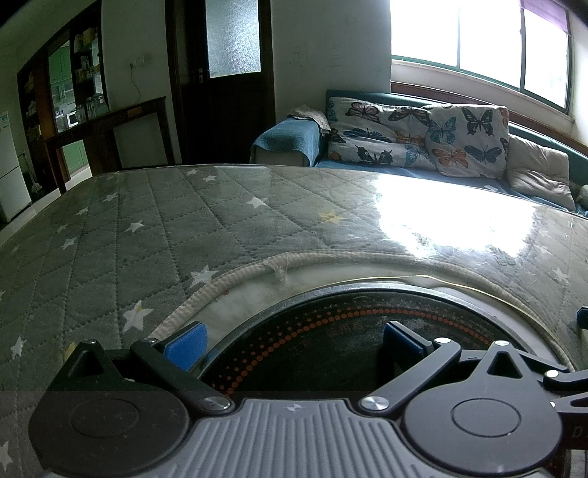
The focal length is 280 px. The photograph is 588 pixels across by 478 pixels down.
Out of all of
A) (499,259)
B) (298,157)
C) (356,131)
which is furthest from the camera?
(356,131)

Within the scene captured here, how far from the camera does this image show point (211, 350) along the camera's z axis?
0.478 ft

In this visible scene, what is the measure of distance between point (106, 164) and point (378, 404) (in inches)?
76.78

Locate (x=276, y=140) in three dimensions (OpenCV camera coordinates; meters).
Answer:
(-0.077, -0.461, 1.002)

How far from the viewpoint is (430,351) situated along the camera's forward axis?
0.299 ft

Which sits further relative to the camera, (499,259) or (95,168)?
(95,168)

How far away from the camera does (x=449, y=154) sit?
1.209 m

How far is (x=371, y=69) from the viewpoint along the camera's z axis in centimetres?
134.6

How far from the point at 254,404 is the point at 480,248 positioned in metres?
0.237

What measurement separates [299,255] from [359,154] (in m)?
1.191

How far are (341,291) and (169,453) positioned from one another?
0.156 m

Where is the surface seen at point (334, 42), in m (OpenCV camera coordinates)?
(0.236, -1.341, 1.297)

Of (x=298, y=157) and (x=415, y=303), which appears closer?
(x=415, y=303)

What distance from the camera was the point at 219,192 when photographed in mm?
307

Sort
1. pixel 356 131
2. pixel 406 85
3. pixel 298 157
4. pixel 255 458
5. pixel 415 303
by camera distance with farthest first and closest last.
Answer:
pixel 406 85 → pixel 356 131 → pixel 298 157 → pixel 415 303 → pixel 255 458

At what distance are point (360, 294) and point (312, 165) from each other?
1.041 meters

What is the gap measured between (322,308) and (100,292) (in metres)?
0.173

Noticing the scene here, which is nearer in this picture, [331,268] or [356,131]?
[331,268]

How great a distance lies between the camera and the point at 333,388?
0.422 feet

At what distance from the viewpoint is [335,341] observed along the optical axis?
151 mm

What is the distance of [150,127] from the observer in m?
1.840

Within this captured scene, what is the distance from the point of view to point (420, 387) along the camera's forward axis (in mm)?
63

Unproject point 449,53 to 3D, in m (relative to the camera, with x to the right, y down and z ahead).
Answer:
(1.243, -1.667, 1.492)
